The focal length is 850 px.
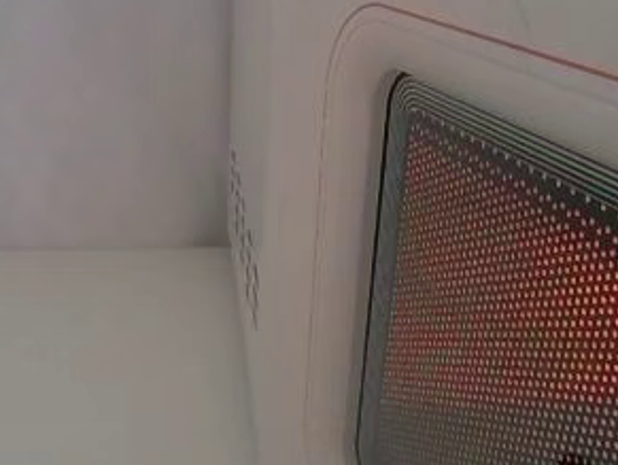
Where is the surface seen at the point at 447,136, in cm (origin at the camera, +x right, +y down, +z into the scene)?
(3.3, -2.3, 20.2)

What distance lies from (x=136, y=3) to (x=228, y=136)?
0.341 ft

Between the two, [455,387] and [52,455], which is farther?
[52,455]

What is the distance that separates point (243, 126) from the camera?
0.47m

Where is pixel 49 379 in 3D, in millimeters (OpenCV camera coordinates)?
(-134, 75, 430)

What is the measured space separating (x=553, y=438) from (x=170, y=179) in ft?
1.36

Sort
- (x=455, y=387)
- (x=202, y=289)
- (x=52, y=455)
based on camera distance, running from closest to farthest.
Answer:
(x=455, y=387), (x=52, y=455), (x=202, y=289)

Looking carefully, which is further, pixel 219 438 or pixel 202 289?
pixel 202 289

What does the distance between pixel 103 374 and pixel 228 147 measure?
185mm

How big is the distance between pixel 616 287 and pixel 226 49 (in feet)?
1.35

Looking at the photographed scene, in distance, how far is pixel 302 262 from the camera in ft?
0.91

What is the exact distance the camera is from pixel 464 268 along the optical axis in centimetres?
20.2

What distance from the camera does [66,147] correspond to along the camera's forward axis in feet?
1.77

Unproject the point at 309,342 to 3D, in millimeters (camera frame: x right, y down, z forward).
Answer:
(0, 37, 286)

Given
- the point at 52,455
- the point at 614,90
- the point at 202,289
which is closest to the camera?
the point at 614,90

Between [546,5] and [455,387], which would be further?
[455,387]

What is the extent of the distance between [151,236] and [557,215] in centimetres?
43.5

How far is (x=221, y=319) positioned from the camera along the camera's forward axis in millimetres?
498

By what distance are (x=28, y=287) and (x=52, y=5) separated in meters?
0.17

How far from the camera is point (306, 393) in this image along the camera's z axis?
29.1 centimetres

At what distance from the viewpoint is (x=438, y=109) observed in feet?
0.67

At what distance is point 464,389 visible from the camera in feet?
0.68

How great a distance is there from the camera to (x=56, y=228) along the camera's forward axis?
0.56 metres
